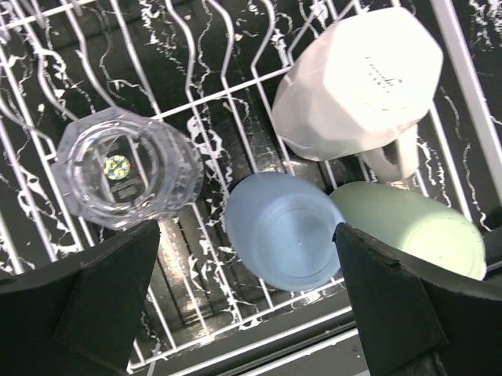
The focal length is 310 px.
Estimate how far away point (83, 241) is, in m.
0.275
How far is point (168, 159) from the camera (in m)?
0.169
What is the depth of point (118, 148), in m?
0.166
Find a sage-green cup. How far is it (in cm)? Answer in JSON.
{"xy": [409, 221], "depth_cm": 16.8}
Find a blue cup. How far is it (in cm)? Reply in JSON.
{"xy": [281, 221], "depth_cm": 15.7}
